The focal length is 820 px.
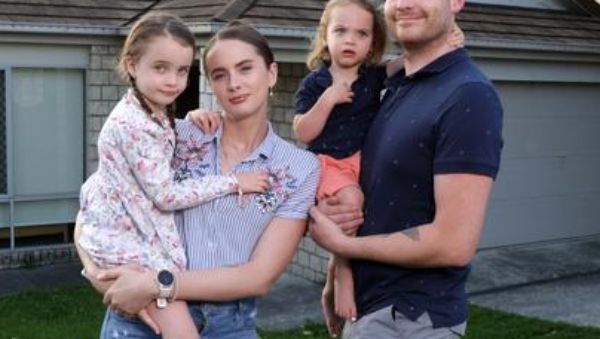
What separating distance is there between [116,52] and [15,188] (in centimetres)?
207

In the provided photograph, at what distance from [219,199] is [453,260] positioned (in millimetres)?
715

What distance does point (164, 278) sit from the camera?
238cm

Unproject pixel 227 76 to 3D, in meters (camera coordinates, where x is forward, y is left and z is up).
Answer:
(2.52, 0.22, 0.29)

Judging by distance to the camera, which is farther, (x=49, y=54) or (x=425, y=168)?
(x=49, y=54)

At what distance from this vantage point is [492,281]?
30.2ft

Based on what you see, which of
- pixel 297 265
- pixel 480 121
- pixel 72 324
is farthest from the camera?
pixel 297 265

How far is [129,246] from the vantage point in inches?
98.1

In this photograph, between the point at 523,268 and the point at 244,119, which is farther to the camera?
the point at 523,268

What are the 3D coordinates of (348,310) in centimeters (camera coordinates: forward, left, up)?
(261, -15, -44)

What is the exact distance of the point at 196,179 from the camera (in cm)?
250

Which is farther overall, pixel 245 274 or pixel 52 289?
pixel 52 289

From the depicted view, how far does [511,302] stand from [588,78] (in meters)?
3.82

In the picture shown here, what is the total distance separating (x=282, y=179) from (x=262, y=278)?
12.5 inches

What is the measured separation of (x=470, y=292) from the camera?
346 inches

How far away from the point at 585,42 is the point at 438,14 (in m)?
8.77

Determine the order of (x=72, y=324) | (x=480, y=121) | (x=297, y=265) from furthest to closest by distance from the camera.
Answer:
(x=297, y=265) > (x=72, y=324) > (x=480, y=121)

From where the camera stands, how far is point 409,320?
2.46 metres

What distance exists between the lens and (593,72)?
10.9 meters

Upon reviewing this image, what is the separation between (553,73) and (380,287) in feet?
28.5

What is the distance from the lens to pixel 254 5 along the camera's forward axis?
8.63 metres

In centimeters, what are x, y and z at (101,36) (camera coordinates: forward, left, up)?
(980, 242, 162)

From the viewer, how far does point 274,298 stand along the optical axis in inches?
338
